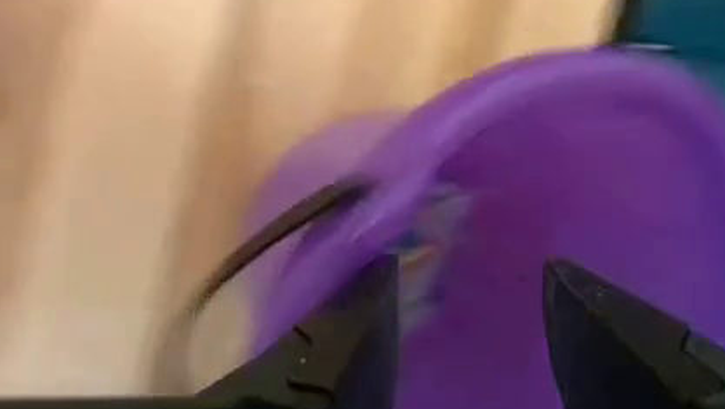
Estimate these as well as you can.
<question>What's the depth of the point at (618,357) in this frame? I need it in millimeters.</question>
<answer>About 71 millimeters</answer>
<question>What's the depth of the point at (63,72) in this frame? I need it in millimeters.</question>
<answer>About 193 millimeters</answer>
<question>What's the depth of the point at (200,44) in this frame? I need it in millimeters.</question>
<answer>About 208 millimeters</answer>
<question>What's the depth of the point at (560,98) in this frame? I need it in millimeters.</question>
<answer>About 122 millimeters</answer>
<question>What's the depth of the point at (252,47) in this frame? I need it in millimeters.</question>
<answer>About 215 millimeters</answer>
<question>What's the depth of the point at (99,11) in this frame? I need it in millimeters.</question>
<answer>About 193 millimeters</answer>
